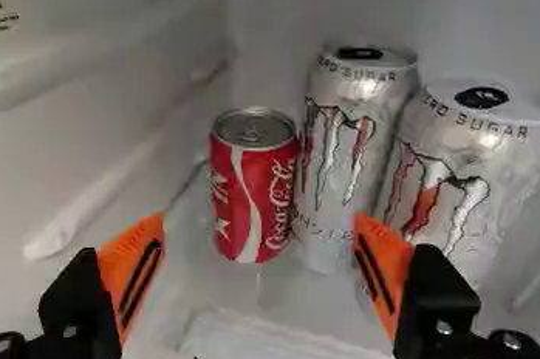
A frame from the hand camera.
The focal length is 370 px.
deeper object, the red can at column 251, row 141 vs the tall silver can at column 361, row 84: the red can
the red can at column 251, row 141 span: 0.109 m
estimated width of the red can at column 251, row 141: 0.053 m
